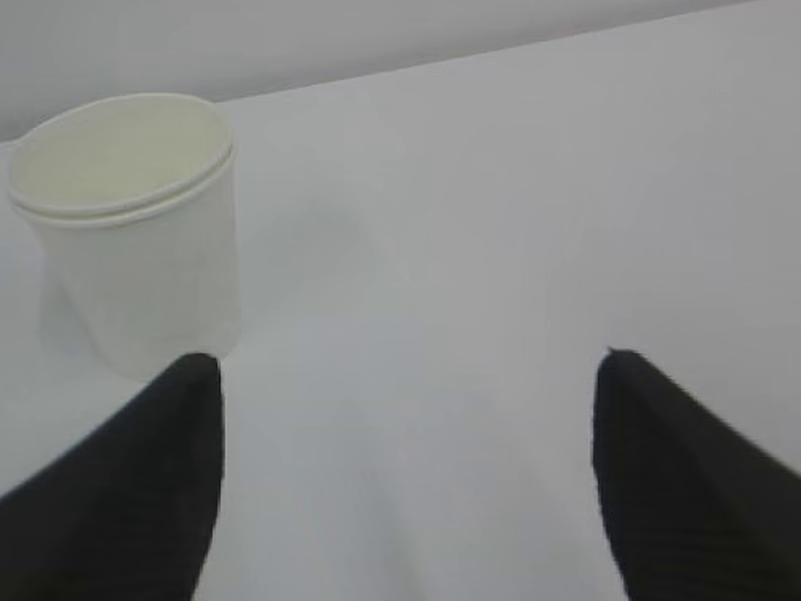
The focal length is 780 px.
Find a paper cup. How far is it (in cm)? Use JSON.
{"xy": [131, 232], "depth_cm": 23.8}
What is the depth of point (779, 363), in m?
0.28
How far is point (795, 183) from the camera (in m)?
0.36
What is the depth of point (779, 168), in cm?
37.3
